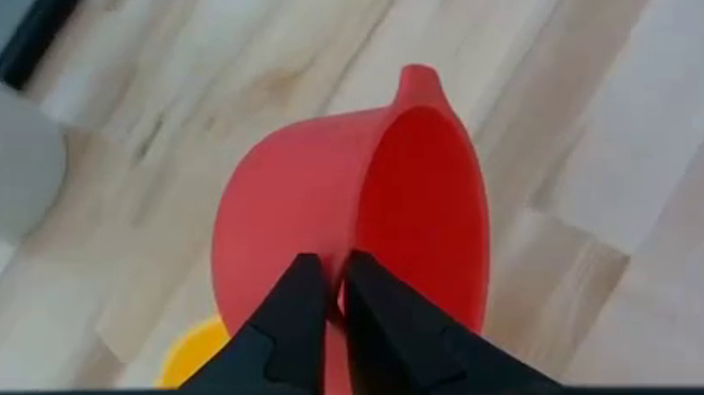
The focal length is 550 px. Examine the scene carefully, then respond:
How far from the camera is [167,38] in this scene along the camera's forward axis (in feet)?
1.175

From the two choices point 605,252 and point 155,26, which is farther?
point 155,26

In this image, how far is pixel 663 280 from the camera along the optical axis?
0.743ft

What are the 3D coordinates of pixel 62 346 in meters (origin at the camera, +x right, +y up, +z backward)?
(-0.177, -0.091, -0.318)

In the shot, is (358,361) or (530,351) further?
(530,351)

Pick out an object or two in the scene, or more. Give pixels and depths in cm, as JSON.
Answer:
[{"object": "red cup", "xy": [415, 213], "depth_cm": 17.7}]

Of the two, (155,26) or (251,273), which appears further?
(155,26)

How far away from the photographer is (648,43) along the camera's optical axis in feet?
0.825

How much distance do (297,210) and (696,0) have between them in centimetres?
22.3

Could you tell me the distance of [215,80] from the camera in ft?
1.089

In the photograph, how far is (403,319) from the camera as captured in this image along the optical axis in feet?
0.255

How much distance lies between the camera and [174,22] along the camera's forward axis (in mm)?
359

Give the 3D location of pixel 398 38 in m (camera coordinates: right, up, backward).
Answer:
(0.023, 0.084, -0.295)

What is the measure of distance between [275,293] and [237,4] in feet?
0.979

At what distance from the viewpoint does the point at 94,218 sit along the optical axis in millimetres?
338

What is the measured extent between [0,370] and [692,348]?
37.1 cm

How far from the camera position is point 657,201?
9.23 inches

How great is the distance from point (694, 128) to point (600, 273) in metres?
0.069
